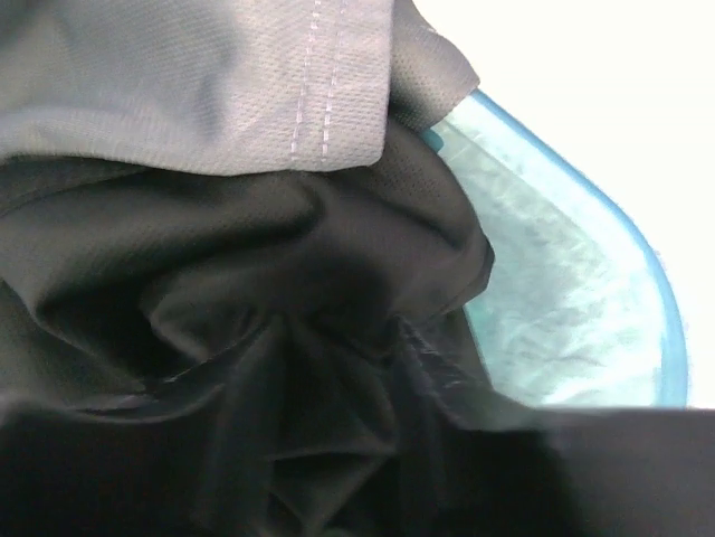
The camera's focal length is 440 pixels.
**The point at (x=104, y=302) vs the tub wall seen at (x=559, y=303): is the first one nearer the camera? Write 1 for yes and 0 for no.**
1

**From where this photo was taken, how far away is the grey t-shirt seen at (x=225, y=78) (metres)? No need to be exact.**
~0.11 meters.

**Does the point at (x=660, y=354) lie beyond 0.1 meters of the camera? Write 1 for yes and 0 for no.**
1

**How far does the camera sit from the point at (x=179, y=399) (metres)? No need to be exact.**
~0.08 meters.

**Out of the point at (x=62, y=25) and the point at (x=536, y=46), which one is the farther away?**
The point at (x=536, y=46).

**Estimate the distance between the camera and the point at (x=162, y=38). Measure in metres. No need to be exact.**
~0.11 meters.

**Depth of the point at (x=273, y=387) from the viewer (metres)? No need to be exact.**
~0.11 meters.

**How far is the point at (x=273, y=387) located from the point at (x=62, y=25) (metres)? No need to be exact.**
~0.12 meters.

